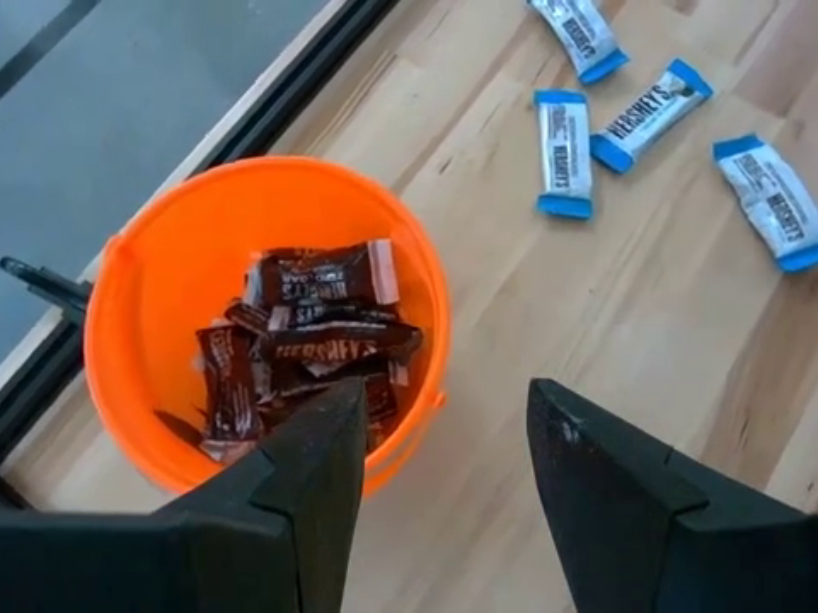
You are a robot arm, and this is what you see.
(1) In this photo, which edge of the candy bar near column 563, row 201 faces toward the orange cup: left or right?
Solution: Left
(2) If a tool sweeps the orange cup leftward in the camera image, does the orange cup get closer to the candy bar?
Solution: No
